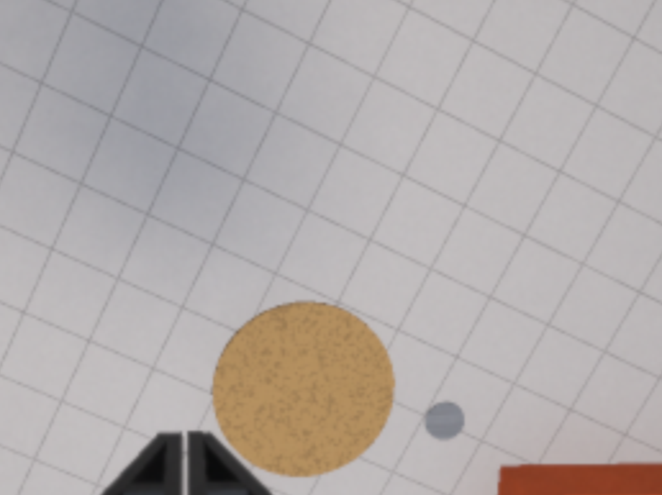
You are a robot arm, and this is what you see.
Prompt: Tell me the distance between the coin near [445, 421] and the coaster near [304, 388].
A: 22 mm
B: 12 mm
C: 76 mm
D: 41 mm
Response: C

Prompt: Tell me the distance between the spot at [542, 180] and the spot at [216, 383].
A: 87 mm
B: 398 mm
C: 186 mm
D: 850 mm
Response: C

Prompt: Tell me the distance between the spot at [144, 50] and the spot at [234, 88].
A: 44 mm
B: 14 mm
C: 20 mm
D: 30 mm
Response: A

